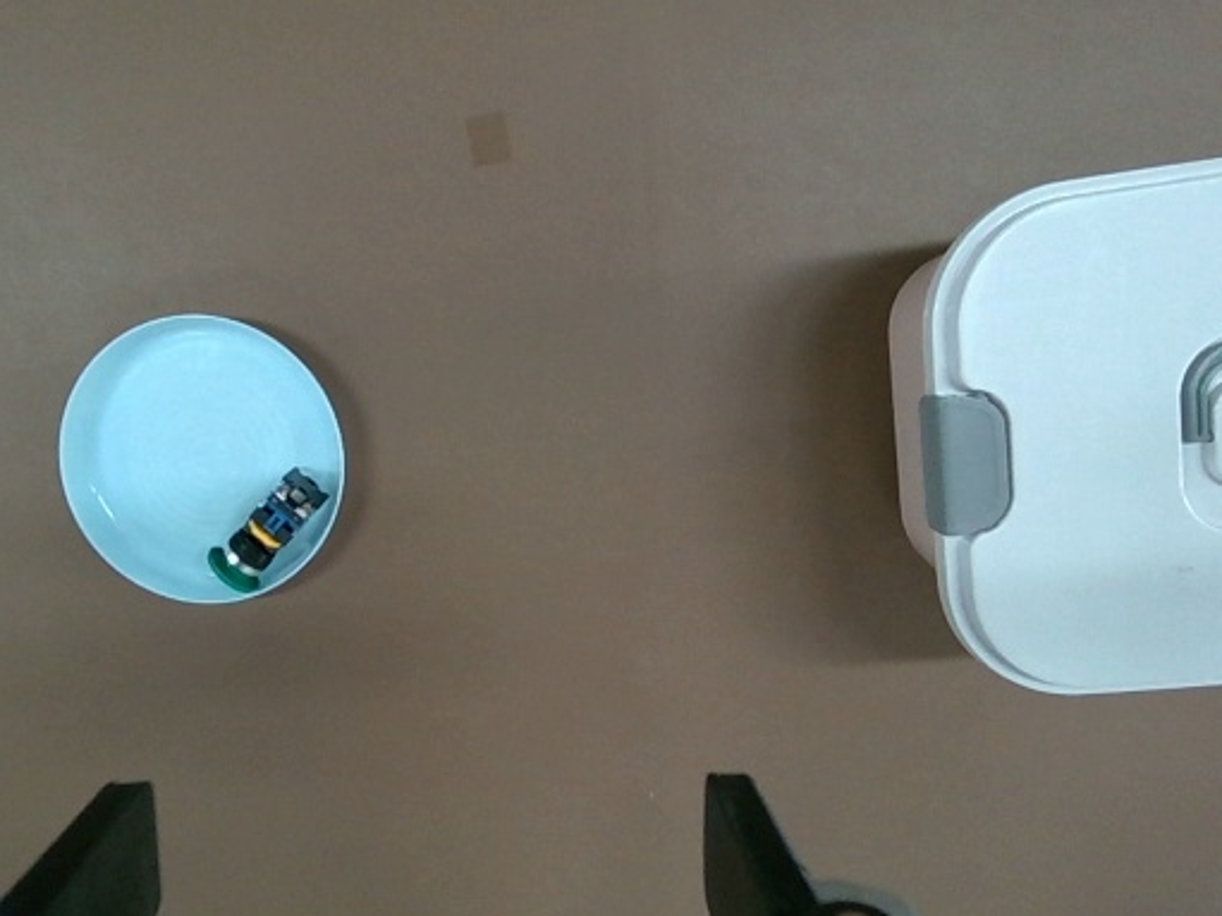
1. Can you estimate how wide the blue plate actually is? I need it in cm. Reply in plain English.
About 18.4 centimetres.
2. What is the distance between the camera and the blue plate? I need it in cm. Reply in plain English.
It's roughly 59.7 centimetres from the lens.
